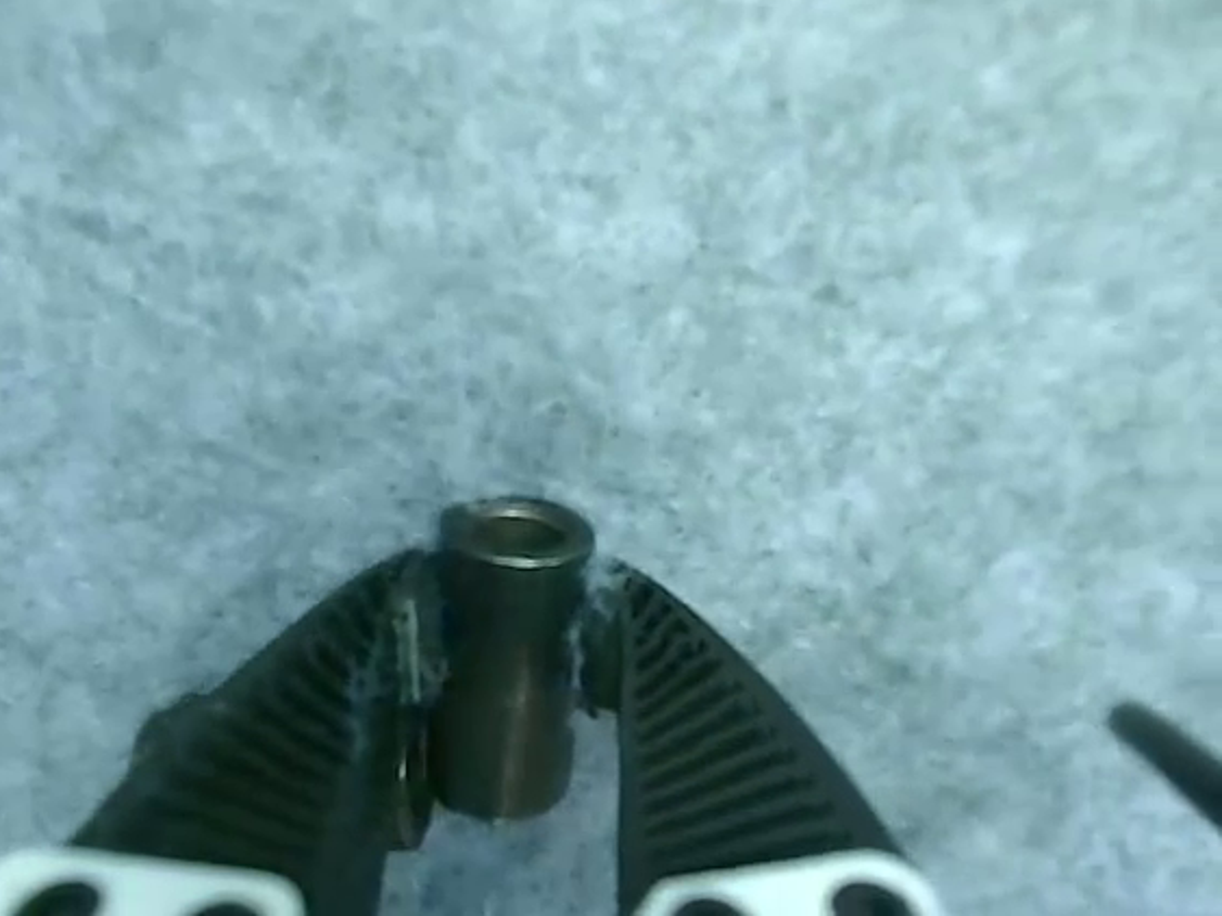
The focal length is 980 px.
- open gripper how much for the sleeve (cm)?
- 1.5 centimetres
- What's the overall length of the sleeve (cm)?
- 3.6 centimetres
